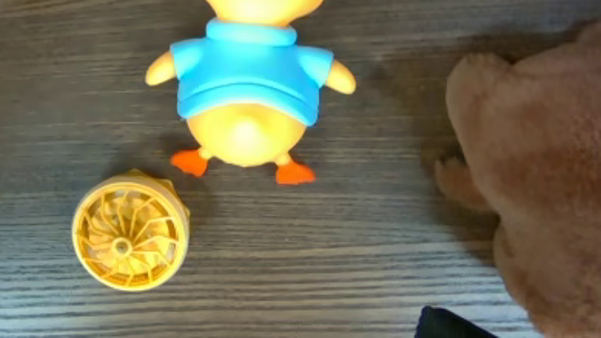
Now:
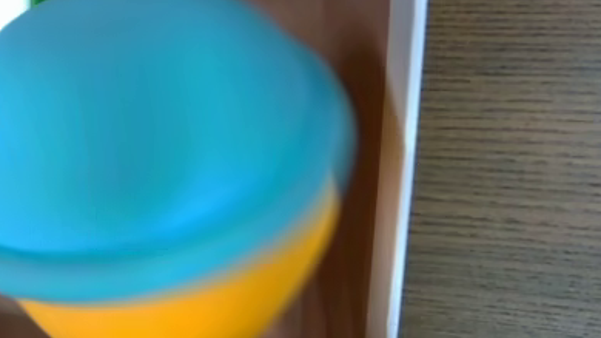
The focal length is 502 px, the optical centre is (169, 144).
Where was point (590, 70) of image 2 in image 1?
out of view
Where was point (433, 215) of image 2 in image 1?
out of view
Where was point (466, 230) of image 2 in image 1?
out of view
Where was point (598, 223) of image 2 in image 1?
out of view
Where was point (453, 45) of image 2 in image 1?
out of view
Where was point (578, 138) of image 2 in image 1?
out of view
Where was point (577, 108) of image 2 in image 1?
out of view
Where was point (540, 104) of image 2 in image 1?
out of view
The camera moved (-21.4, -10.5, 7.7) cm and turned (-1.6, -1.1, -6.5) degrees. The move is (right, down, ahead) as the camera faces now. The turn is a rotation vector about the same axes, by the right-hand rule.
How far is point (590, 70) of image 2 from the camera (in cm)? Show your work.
Same point in image 1: out of view, so can't triangulate
Depth ≈ 14.5 cm
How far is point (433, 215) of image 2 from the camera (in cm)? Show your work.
Same point in image 1: out of view, so can't triangulate
Depth ≈ 16.1 cm
